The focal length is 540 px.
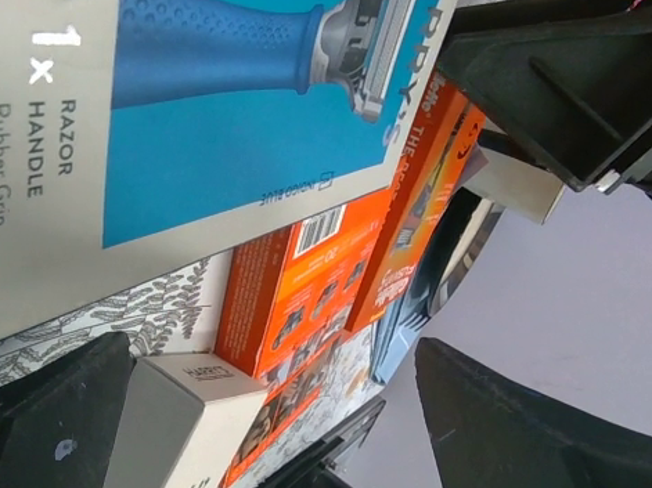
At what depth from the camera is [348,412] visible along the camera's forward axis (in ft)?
2.148

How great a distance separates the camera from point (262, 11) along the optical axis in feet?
0.355

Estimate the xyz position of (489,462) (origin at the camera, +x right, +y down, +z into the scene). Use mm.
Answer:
(30, 40, 99)

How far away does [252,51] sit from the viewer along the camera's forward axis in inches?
4.37

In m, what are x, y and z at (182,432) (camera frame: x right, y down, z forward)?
(-0.049, 0.064, 0.178)

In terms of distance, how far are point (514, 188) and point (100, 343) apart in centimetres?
36.8

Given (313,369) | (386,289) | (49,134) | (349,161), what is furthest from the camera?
(386,289)

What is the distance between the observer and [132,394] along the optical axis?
18.6 cm

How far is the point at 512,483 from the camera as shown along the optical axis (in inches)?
3.53

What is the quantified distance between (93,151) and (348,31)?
0.082 m

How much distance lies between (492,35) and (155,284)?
5.90 inches

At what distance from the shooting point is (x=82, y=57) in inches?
2.99

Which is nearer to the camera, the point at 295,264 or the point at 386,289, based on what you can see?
the point at 295,264

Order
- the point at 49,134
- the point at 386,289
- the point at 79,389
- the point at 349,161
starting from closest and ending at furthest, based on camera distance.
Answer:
1. the point at 49,134
2. the point at 79,389
3. the point at 349,161
4. the point at 386,289

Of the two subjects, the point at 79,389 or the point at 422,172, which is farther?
the point at 422,172

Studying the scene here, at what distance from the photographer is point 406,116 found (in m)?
0.207

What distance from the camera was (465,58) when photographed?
0.210 metres

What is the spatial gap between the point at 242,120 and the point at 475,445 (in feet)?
0.269

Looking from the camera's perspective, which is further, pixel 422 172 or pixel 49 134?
pixel 422 172

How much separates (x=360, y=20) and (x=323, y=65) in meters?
0.018

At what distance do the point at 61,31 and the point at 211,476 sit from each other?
0.619ft

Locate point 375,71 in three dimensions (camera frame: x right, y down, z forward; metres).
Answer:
(0.015, -0.051, 0.168)

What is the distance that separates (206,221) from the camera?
122 millimetres
